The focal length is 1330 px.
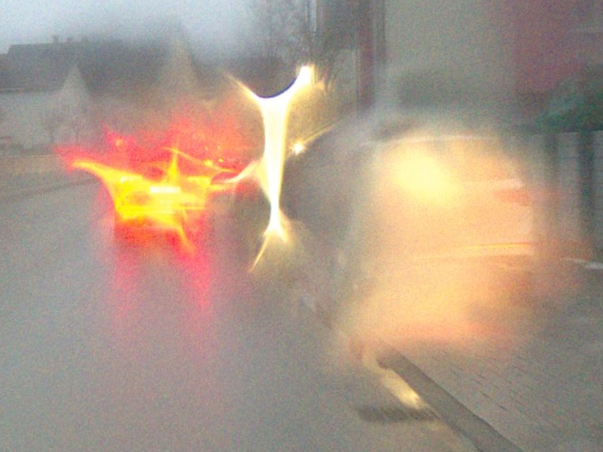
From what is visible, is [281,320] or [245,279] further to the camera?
[245,279]

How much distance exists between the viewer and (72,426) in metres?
7.54

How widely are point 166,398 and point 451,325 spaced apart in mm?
5416

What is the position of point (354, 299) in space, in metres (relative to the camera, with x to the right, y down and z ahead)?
(0.54, 0.72, 14.00)

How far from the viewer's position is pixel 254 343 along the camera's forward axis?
11.2 metres

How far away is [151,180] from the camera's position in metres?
22.6

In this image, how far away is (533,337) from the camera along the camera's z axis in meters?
11.1

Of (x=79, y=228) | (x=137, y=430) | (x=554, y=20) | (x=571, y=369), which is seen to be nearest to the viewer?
(x=137, y=430)

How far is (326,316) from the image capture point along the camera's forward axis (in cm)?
1316

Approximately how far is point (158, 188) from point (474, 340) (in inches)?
484

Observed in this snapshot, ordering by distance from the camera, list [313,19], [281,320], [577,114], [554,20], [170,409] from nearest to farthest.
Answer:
[170,409]
[281,320]
[577,114]
[313,19]
[554,20]

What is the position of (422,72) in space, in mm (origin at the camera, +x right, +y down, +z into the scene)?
(2994, -3662, 33780)

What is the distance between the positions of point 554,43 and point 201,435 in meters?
26.0

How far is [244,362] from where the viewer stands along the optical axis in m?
10.0

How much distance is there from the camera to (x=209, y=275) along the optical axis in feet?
74.5

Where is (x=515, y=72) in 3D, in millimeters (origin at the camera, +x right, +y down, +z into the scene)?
(5236, -3638, 33643)

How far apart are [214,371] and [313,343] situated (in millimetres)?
1537

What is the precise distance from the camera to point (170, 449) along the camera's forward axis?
7.06 m

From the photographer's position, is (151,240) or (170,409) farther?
(151,240)

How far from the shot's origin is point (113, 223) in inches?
886

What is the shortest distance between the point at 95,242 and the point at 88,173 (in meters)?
1.11

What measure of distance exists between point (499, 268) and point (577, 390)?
458 centimetres

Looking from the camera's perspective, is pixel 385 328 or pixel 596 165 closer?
pixel 385 328
